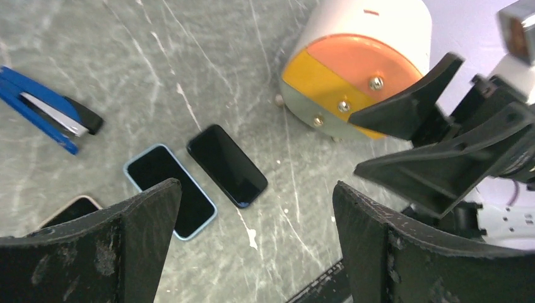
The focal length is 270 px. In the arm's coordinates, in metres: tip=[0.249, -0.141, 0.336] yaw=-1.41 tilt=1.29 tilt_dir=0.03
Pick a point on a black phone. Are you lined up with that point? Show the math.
Black phone: pixel (214, 149)
Spot straight below the gripper: (179, 233)
Gap right in the picture ≈ 0.041 m
Gap up in the picture ≈ 0.142 m
Picture right, in the arm's axes = (cos(yaw), sin(yaw)) = (cos(-1.41), sin(-1.41)) = (0.160, -0.987)
Picture up, in the arm's axes = (-sin(yaw), cos(yaw)) = (0.987, 0.160)
Move = gap right × picture right + gap up × picture up = 0.041 × (0.160, -0.987) + 0.142 × (0.987, 0.160) = (0.147, -0.018) m
Goal = tip + move = (0.249, -0.141) + (0.147, -0.018) = (0.396, -0.159) m
Distance to move = √(0.147² + (-0.018)²) = 0.148 m
Lined up (within 0.02 m)? 0.148 ≥ 0.02, so no
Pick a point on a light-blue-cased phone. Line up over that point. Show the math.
Light-blue-cased phone: pixel (154, 154)
Spot straight below the gripper: (179, 233)
Gap right in the picture ≈ -0.054 m
Gap up in the picture ≈ 0.117 m
Picture right, in the arm's axes = (cos(yaw), sin(yaw)) = (cos(-1.41), sin(-1.41)) = (0.160, -0.987)
Picture up, in the arm's axes = (-sin(yaw), cos(yaw)) = (0.987, 0.160)
Move = gap right × picture right + gap up × picture up = -0.054 × (0.160, -0.987) + 0.117 × (0.987, 0.160) = (0.107, 0.072) m
Goal = tip + move = (0.249, -0.141) + (0.107, 0.072) = (0.356, -0.069) m
Distance to move = √(0.107² + 0.072²) = 0.129 m
Lined up already (within 0.02 m)? 0.129 ≥ 0.02, so no
